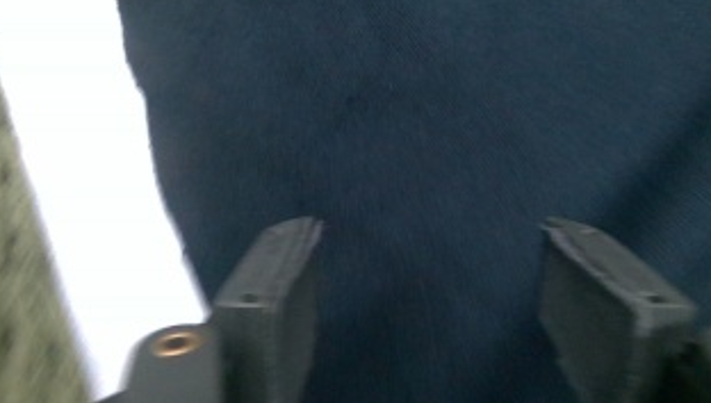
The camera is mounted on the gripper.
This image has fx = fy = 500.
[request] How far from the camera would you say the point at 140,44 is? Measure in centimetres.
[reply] 18.7
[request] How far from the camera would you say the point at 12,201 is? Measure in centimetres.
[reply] 14.3
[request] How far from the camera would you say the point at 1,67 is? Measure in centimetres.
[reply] 18.6
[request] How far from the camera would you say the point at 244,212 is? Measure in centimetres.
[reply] 15.0
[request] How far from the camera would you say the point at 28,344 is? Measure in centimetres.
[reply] 11.4
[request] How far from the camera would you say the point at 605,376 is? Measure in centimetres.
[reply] 7.1
